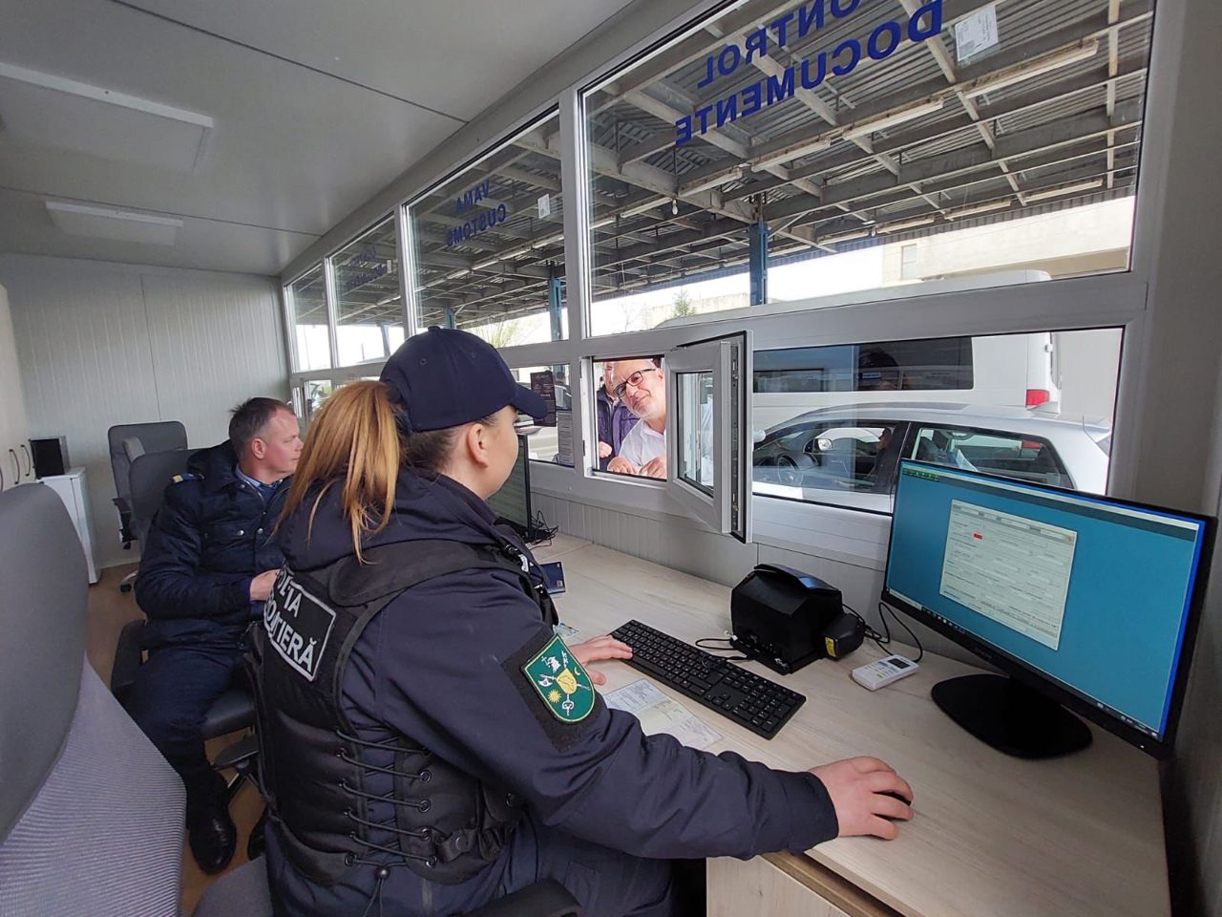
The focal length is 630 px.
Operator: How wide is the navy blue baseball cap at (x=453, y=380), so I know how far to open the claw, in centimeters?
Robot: 14.9 centimeters.
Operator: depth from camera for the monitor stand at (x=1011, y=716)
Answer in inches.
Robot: 39.6 inches.
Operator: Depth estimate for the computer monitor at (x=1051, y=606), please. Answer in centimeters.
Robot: 90.7 centimeters.
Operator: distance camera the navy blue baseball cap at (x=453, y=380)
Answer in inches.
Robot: 37.2 inches.
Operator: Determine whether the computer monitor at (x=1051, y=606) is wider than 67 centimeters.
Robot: No.
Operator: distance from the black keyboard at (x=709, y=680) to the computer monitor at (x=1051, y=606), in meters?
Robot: 0.550 meters.
